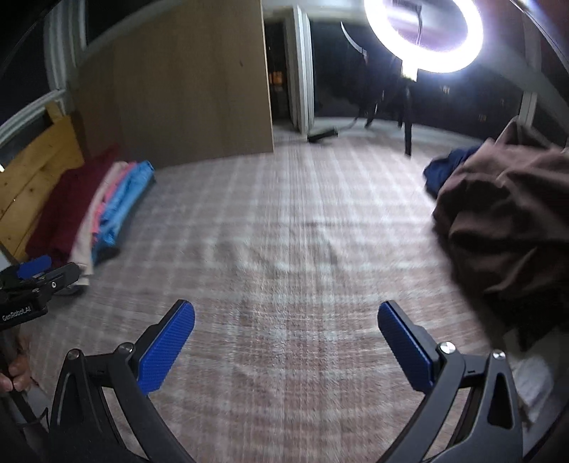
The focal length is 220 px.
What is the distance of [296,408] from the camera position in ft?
0.47

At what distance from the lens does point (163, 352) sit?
0.228ft

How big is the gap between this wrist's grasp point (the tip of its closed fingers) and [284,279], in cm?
10.6

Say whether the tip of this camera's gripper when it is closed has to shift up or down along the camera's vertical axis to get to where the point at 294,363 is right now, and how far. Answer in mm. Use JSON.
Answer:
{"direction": "down", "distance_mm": 76}

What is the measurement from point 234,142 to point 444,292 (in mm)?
454

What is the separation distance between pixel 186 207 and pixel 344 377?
0.33 m

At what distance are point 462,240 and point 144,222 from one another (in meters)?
0.48

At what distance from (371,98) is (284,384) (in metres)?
0.61

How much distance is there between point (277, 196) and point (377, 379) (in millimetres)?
284

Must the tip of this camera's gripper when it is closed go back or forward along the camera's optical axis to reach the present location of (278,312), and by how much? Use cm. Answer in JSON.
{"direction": "forward", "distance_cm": 8.0}

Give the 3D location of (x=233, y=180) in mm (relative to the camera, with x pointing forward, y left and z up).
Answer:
(381, 91, 105)

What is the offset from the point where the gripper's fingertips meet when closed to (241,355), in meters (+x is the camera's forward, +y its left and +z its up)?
(0.049, 0.040, -0.073)

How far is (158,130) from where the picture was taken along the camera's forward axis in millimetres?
383

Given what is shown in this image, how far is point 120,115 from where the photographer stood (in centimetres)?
33.6

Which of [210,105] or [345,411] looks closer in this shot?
[345,411]

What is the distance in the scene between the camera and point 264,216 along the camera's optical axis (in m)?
0.31

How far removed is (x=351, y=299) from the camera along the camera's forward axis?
21.2 centimetres

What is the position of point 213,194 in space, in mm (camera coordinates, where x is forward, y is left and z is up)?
(356, 119, 74)

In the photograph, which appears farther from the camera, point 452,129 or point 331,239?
point 452,129

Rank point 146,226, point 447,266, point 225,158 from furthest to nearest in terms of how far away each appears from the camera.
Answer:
point 225,158 > point 146,226 > point 447,266

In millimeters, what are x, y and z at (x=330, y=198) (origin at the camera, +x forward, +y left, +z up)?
(325, -74, 60)

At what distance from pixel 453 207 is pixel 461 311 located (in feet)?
0.45

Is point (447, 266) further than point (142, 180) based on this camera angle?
No

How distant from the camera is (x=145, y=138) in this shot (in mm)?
387

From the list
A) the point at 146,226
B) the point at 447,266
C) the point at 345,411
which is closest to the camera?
the point at 345,411

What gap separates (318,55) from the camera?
38.5cm

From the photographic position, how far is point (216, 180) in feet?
1.27
